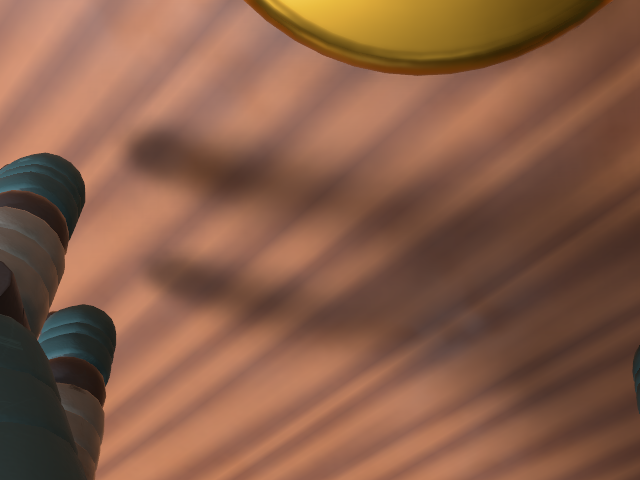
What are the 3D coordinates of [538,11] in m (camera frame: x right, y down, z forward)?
(0.027, -0.028, 0.074)

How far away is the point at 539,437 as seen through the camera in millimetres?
194

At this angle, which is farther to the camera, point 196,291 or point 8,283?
point 196,291

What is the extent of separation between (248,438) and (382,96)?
0.414 feet

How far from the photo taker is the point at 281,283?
0.173 metres

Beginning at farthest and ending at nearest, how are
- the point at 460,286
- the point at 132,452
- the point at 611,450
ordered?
the point at 132,452, the point at 611,450, the point at 460,286

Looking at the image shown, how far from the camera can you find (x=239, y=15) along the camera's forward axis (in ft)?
0.453

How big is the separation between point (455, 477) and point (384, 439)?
30 millimetres

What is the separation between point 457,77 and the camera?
0.141 meters

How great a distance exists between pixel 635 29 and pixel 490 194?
1.91 inches

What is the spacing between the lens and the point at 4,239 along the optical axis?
0.286 feet

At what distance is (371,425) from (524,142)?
4.12 inches

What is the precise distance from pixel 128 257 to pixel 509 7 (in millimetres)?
131

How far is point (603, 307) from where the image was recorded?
0.168 metres

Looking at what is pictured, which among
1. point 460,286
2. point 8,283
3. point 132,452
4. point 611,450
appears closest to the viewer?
point 8,283

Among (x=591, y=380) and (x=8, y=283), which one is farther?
(x=591, y=380)

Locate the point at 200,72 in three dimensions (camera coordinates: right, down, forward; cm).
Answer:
(-2.9, -4.1, 14.5)

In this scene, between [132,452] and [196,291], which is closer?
[196,291]

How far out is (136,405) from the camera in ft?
0.665

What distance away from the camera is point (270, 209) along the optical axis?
162 millimetres

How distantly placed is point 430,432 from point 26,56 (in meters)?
0.161

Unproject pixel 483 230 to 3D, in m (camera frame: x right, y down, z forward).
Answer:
(0.044, -0.003, 0.160)

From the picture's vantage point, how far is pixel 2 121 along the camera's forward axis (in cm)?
15.6
